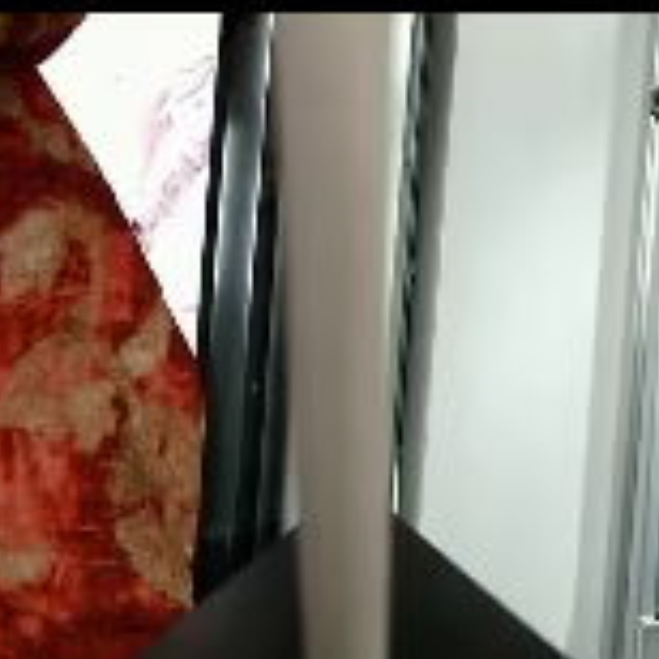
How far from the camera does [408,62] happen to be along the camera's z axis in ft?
1.024

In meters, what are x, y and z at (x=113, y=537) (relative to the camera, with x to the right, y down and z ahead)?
(-0.055, 0.052, 0.257)

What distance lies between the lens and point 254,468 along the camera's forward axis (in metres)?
0.315

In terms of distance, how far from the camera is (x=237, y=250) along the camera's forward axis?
315 millimetres

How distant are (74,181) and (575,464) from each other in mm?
182

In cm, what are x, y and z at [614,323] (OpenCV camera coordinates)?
(9.4, -0.2, 34.0)

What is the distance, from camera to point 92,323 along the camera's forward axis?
0.257 m

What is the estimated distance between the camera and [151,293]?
267 mm

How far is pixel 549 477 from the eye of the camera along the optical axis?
1.092ft

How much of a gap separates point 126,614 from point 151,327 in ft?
0.242

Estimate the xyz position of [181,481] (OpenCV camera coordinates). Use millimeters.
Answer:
(-40, 41, 275)

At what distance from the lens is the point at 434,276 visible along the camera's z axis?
1.062 ft

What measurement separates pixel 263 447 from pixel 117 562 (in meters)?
0.071

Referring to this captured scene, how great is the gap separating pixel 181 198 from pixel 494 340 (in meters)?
0.108

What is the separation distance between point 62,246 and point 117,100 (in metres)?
0.052

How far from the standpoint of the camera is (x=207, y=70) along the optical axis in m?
0.300

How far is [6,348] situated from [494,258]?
155mm

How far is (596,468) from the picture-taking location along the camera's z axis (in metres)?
0.338
